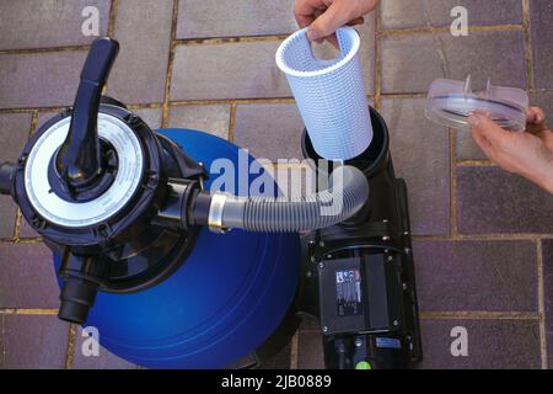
### nearer the camera? the black pump housing @ 364,270 or the paving stone @ 452,59
the black pump housing

### Can u tell how long the paving stone @ 452,59 is
0.24 metres

### Tell which of the pump strainer basket housing @ 329,94 and the transparent pump lid @ 468,102 is physically bigger.
the pump strainer basket housing

### Kindly provide the distance between the black pump housing @ 364,270 and the transparent pump lid @ 468,102.
0.29 metres

